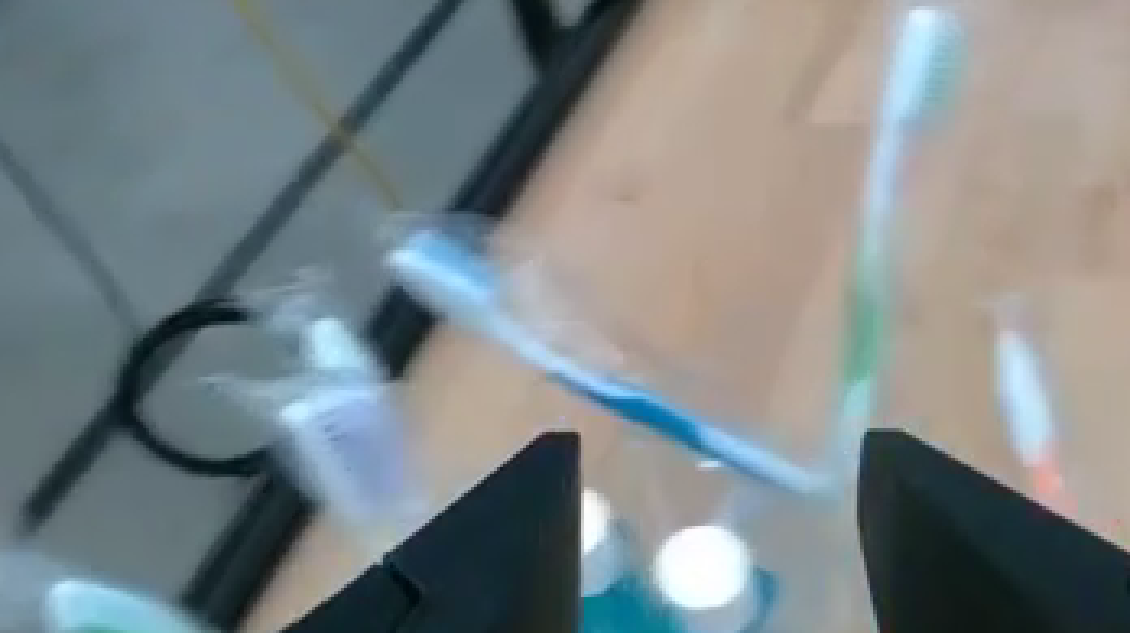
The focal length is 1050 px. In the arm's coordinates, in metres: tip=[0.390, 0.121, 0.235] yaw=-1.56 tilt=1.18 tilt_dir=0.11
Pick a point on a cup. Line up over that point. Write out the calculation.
Cup: pixel (677, 602)
Going straight down, the gripper lands: below the image
Offset right in the image: about -0.028 m
Offset up in the image: about 0.066 m
Image right, in the arm's axes = (cos(yaw), sin(yaw)) = (cos(-1.56), sin(-1.56)) = (0.011, -1.000)
Image up, in the arm's axes = (-sin(yaw), cos(yaw)) = (1.000, 0.011)
Move = offset right * image right + offset up * image up = -0.028 * (0.011, -1.000) + 0.066 * (1.000, 0.011) = (0.066, 0.029) m
Goal = tip + move = (0.390, 0.121) + (0.066, 0.029) = (0.456, 0.150) m
Length of the move = sqrt(0.066^2 + 0.029^2) = 0.072 m
Lined up before moving (within 0.02 m)? 0.072 >= 0.02, so no
